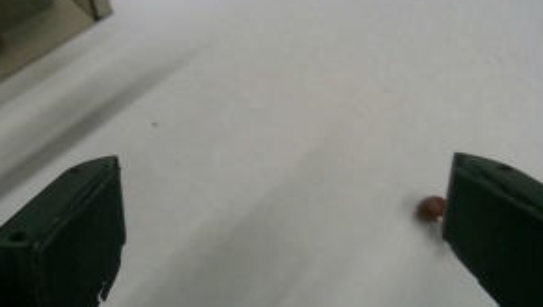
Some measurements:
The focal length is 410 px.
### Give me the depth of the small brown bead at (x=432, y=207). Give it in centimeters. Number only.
14.9

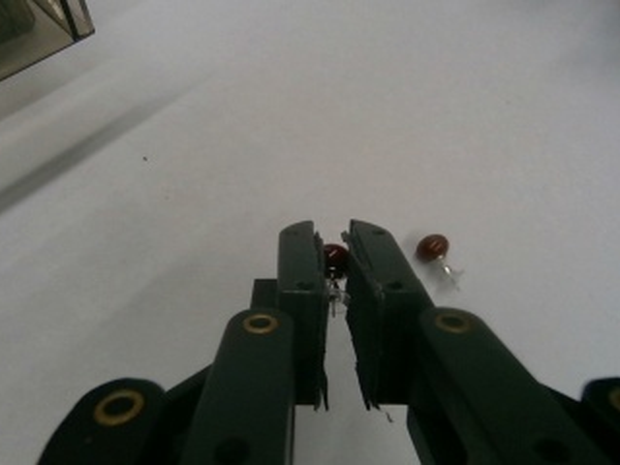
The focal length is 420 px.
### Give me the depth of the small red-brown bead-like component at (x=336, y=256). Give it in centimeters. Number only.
10.0

